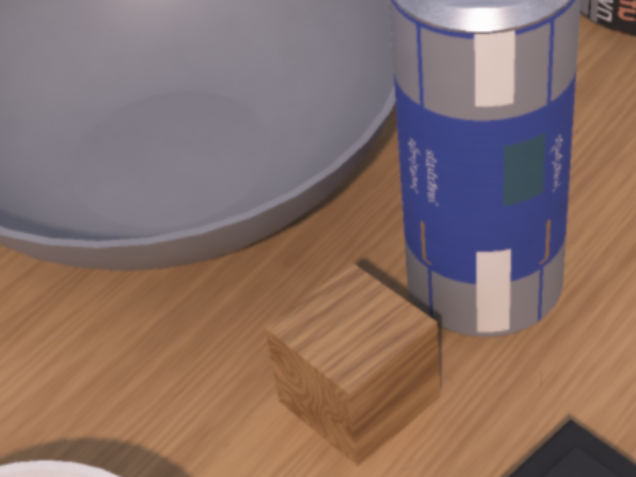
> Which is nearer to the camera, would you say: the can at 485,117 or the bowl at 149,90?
can
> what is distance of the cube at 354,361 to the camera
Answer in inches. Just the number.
15.3
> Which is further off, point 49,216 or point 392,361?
point 49,216
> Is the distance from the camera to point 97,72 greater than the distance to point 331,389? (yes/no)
yes
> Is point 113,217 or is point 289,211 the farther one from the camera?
point 113,217
